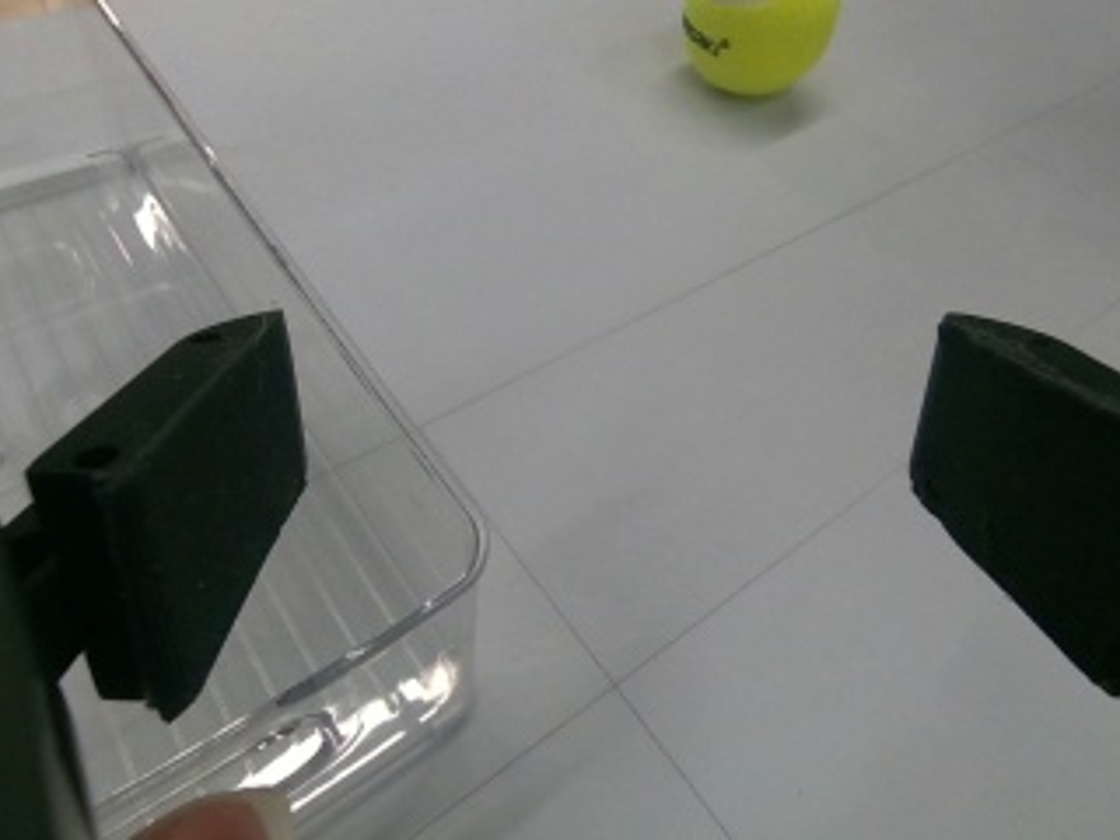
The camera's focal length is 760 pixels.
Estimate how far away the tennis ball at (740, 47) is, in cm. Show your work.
Real size ≈ 5.7 cm
Opposite edges: (687, 47), (824, 47)
Size in the image = 824 - 687 = 137 px
Depth = focal length · real size / size in the image = 760 · 5.7 / 137 = 31.6 cm
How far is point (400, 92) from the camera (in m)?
0.331
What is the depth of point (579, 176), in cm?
30.6
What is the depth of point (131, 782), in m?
0.157
